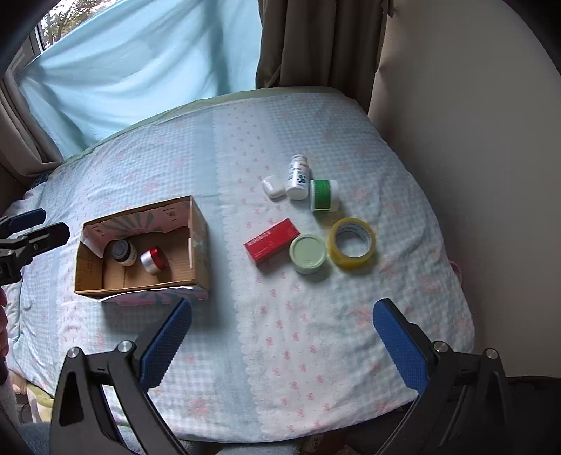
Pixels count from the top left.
Work out how far the yellow tape roll located at <352, 243> is from the camera's viewpoint. Measure in cm. Roughly is fine. around 43 centimetres
is the open brown cardboard box located at <198, 241> more distant from the lens than the small white rounded case located at <273, 187> no
From the camera, how far is the green label located at <324, 195>? Measure in cm. Roughly is fine. around 41 centimetres
For this image, determine the depth of the white pill bottle located at <298, 177>. Measure in cm. Roughly is fine. around 45 centimetres
Report the depth value at the silver-and-red cylindrical tin located at <153, 260>. Measure in cm. Roughly is fine. around 37 centimetres
What is the true 3D distance from the silver-and-red cylindrical tin located at <153, 260> to the white pill bottle located at <298, 177>? Measure in cm. Roughly is fine. around 35 centimetres
How far does the dark-lidded round jar located at <123, 252> lie from the point of view of this shot? Measure in cm. Roughly is fine. around 38 centimetres
how far away is the dark-lidded round jar located at <123, 252> from the yellow tape roll located at <352, 243>
Measure in cm. Roughly is fine. around 49 centimetres
